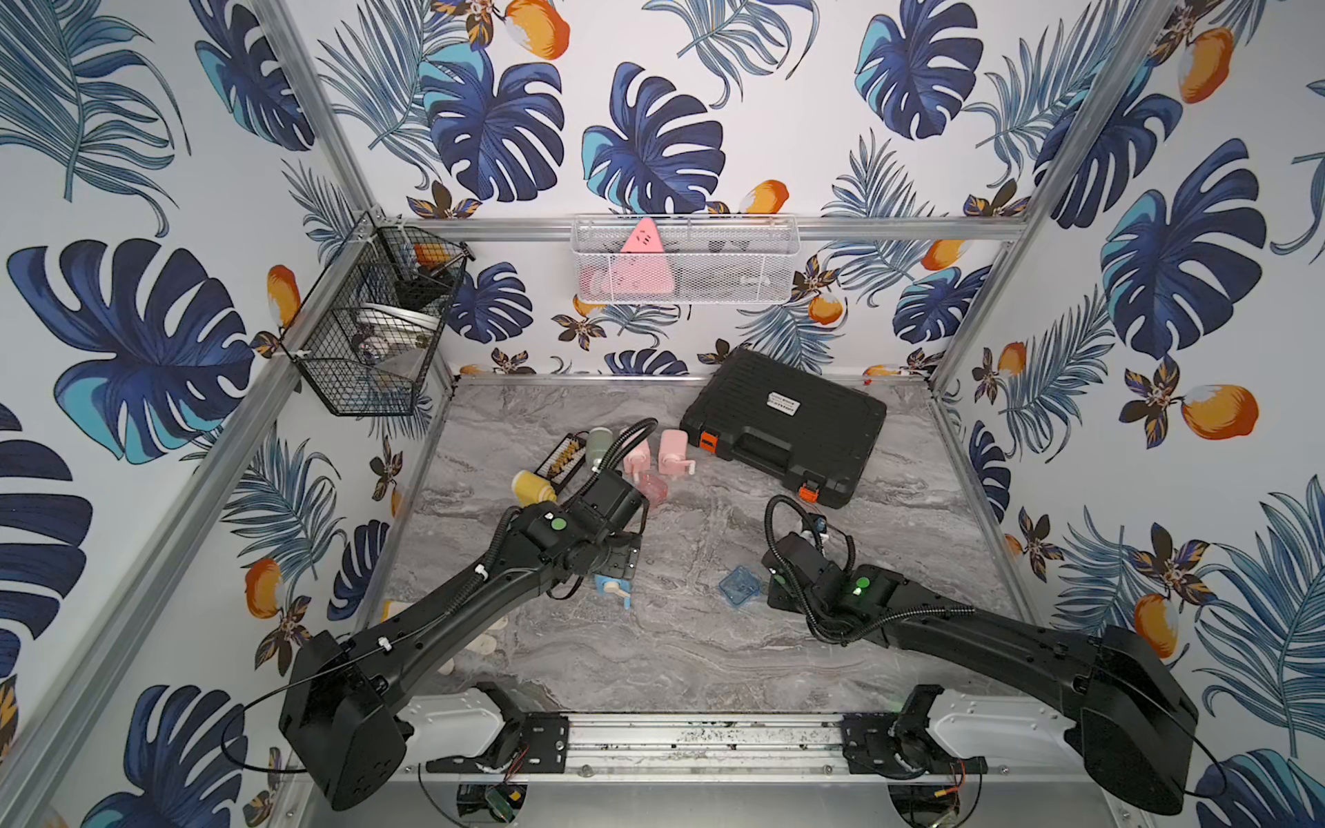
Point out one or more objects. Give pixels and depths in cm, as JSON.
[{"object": "blue transparent tray", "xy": [738, 584], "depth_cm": 92.2}, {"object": "black plastic tool case", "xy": [834, 435], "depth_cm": 104.9}, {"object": "black yellow small box", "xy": [561, 458], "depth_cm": 108.0}]
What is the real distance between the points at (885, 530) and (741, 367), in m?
0.459
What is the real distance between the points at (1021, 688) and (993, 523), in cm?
67.0
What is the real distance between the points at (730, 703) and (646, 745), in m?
0.141
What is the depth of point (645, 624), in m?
0.879
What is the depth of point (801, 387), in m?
1.145
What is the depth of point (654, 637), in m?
0.864
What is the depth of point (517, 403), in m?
1.197
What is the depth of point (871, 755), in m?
0.745
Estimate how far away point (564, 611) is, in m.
0.889
